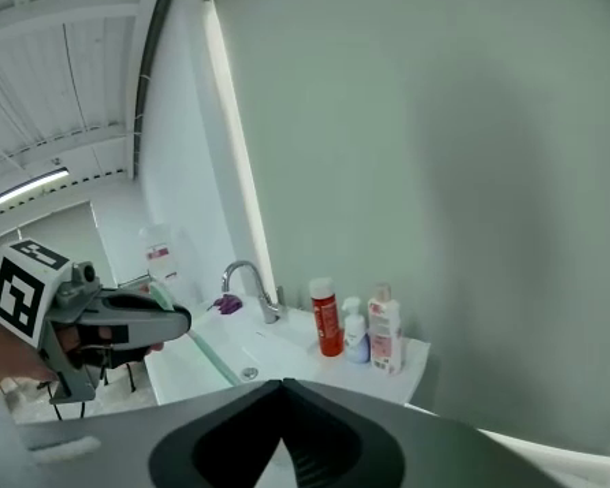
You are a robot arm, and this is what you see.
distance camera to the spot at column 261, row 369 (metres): 0.517
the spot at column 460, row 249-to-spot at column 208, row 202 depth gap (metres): 0.521
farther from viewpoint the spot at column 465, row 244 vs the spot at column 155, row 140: spot at column 155, row 140
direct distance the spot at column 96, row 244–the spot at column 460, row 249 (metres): 5.195
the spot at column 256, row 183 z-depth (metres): 0.923
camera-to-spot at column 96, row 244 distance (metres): 2.997
